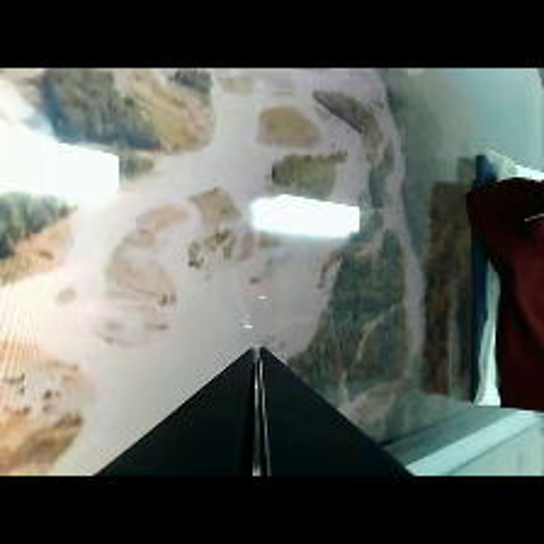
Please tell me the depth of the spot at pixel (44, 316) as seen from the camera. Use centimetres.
Around 36.9 centimetres
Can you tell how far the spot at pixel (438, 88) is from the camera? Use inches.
Around 30.0 inches
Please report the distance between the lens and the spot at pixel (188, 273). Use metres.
Around 0.456 metres
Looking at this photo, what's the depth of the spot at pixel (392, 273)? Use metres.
Around 0.693 metres
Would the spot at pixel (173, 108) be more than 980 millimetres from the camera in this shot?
No
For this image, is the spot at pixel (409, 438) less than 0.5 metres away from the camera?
No
